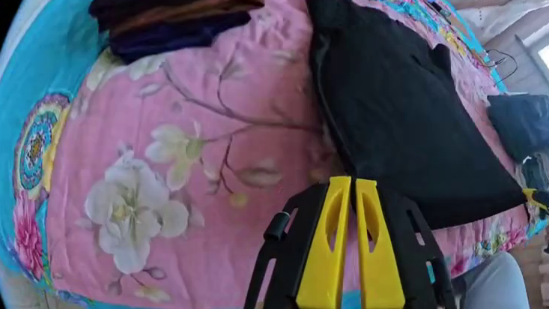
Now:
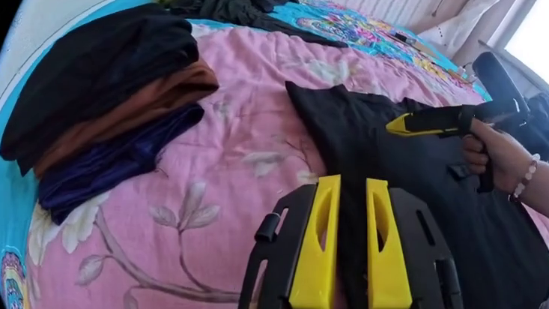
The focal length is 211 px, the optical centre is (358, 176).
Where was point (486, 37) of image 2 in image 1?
[523, 35]
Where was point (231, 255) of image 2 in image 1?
[248, 97]
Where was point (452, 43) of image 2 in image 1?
[489, 29]
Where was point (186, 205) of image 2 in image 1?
[228, 67]
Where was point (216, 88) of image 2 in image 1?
[262, 5]
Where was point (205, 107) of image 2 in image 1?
[252, 16]
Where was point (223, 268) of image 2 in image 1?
[241, 102]
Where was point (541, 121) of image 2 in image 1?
[532, 116]
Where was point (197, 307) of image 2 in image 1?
[218, 117]
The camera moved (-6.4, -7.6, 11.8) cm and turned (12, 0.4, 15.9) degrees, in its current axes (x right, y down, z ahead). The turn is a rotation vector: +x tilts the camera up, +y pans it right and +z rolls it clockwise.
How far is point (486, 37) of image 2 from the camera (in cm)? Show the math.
Match in image 1: (523, 35)
Lens distortion: too large to triangulate
Depth by eye ≈ 170.1 cm
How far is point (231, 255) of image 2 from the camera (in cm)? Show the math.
Match in image 1: (248, 97)
Lens distortion: too large to triangulate
Depth by eye ≈ 15.4 cm
